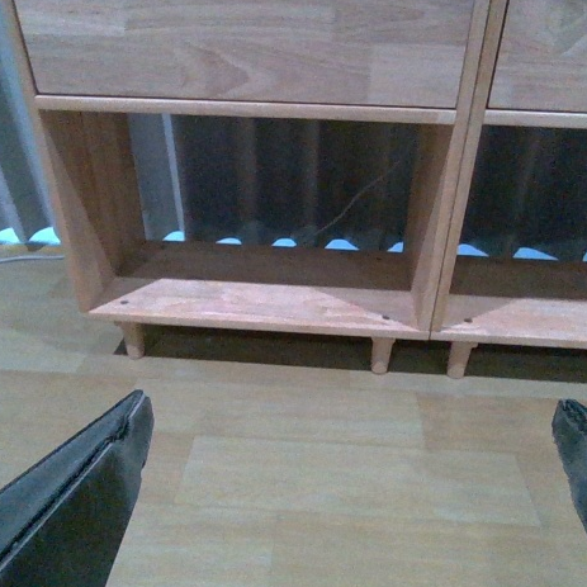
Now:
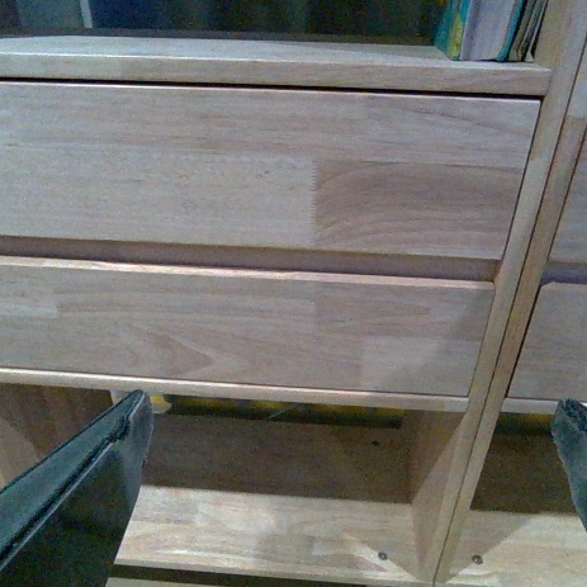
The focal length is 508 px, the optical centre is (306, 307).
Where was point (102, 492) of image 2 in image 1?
on the gripper
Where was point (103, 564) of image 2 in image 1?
on the gripper
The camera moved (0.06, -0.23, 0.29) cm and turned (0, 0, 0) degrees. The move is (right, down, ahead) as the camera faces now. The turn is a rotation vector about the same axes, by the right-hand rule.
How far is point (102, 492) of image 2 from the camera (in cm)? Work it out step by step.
Same point in image 1: it moves with the camera, so can't triangulate
Depth by eye ≈ 8.1 cm
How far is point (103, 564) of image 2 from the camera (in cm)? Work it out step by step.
Same point in image 1: it moves with the camera, so can't triangulate
Depth by eye ≈ 8.4 cm
